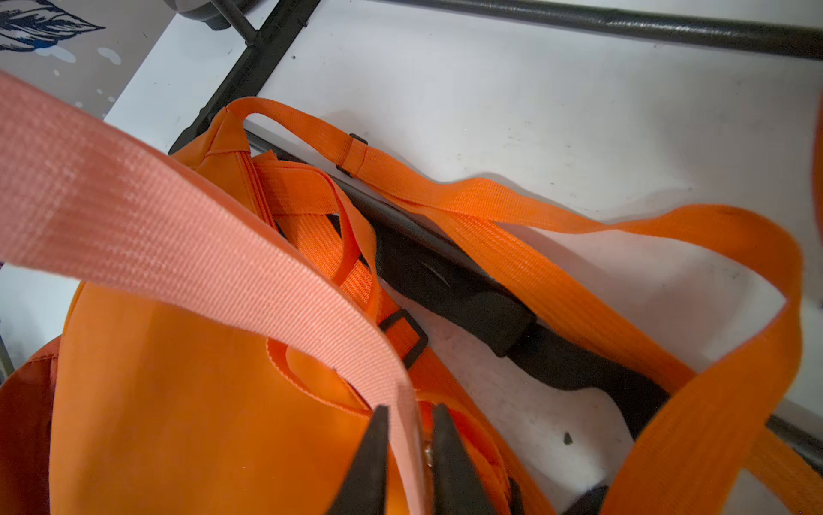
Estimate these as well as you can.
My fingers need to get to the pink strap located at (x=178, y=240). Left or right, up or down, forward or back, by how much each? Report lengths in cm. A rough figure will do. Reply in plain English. Go 7 centimetres to the left, 5 centimetres up and 2 centimetres forward.
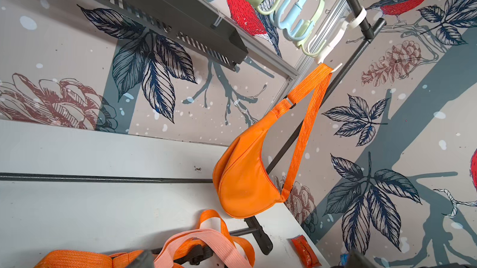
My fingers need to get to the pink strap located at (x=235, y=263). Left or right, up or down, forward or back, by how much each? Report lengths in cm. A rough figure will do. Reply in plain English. Go 2 centimetres to the left, 30 centimetres down and 20 centimetres forward.
